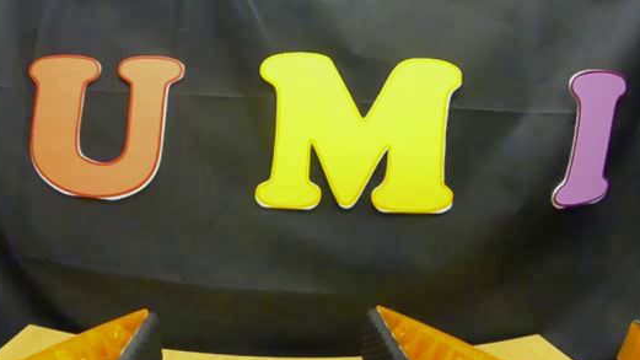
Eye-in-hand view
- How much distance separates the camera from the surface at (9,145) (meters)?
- approx. 0.546m
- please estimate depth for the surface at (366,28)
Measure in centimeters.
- approx. 55.9cm
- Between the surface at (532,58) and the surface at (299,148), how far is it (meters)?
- approx. 0.440m
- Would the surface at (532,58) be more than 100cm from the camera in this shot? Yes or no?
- no
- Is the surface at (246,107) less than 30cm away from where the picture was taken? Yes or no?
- no
